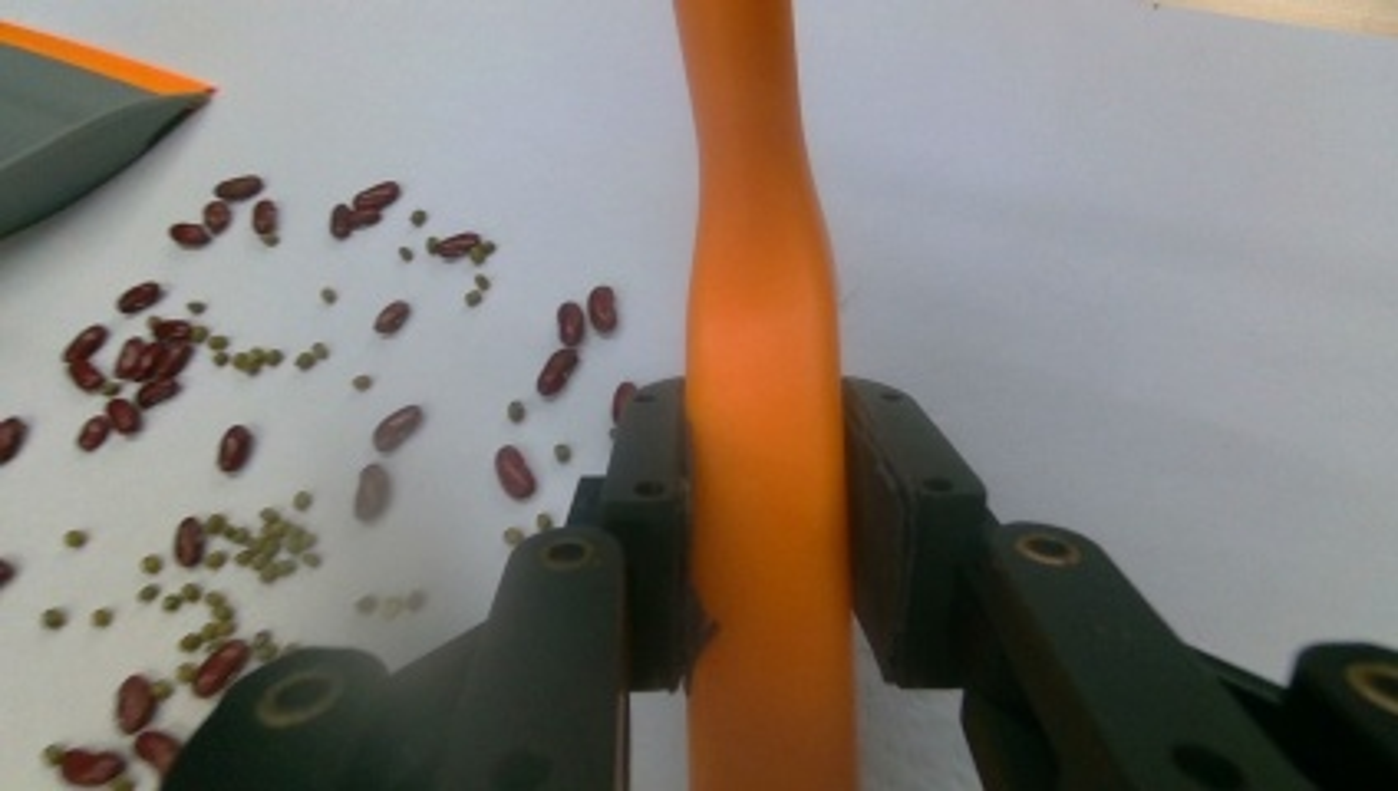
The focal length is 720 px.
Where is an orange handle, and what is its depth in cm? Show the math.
Pixel: (769, 565)
Opposite edges: (687, 396), (839, 394)
Size in the image = sqrt((839 - 687)^2 + (396 - 394)^2) = 152 px
Actual size: about 2.0 cm
Depth = focal length * actual size / size in the image = 720 * 2.0 / 152 = 9.5 cm
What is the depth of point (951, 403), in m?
0.188
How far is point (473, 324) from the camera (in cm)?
22.4
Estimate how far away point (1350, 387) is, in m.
0.173
